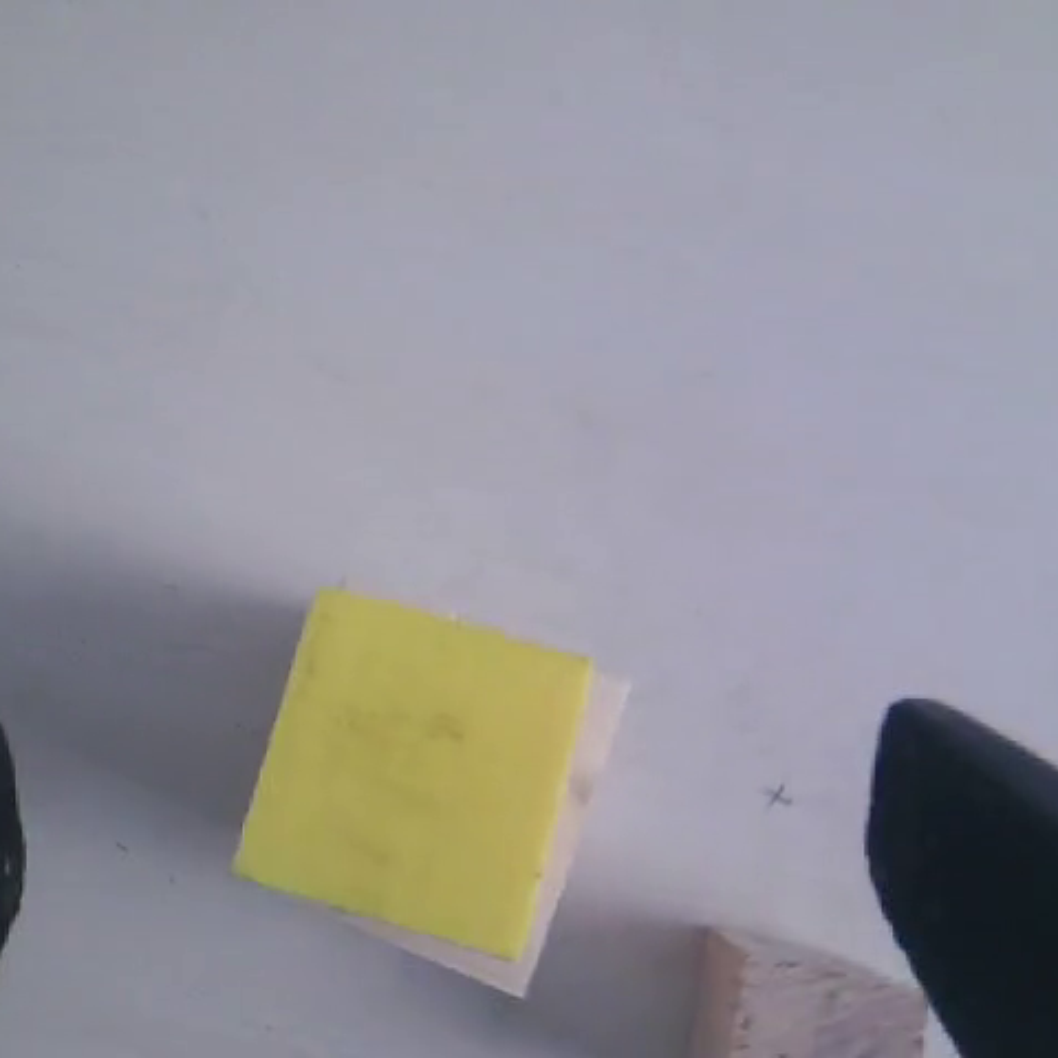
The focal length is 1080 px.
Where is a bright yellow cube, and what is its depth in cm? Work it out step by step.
Location: (406, 803)
Edges: (375, 917), (462, 623)
Size in the image = √((462 − 375)² + (917 − 623)²) = 307 px
True size ≈ 6.0 cm
Depth = focal length × true size / size in the image = 1080 × 6.0 / 307 = 21.1 cm
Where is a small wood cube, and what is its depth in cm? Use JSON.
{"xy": [774, 997], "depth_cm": 29.0}
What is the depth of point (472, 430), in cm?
37.9
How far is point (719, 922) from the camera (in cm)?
34.1
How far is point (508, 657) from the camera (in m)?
0.22
